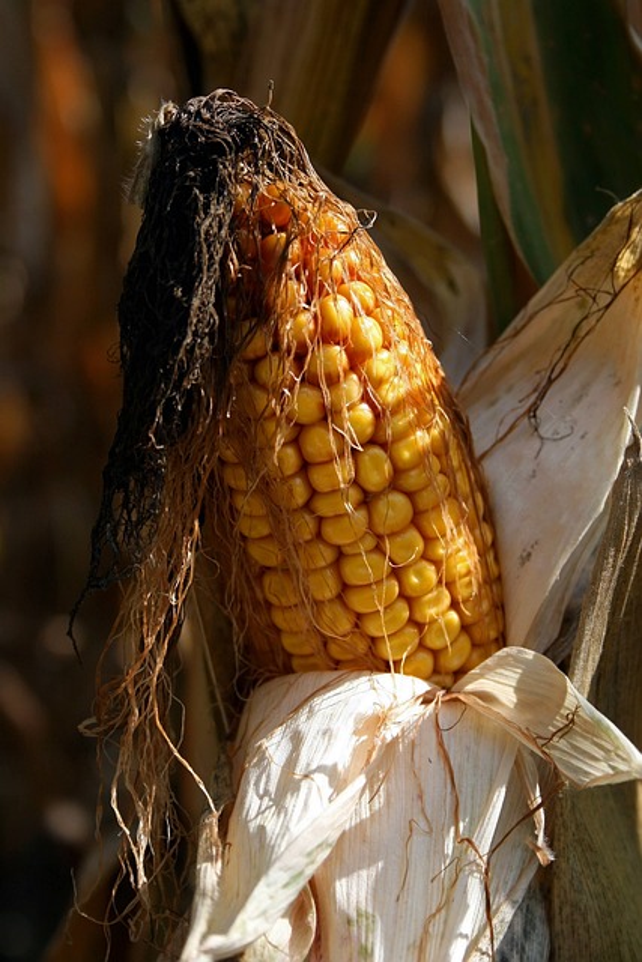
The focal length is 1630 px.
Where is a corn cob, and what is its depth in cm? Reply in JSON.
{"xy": [343, 456], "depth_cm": 29.2}
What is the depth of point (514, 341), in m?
0.350
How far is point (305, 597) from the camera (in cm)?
30.1
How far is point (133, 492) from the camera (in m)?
0.289
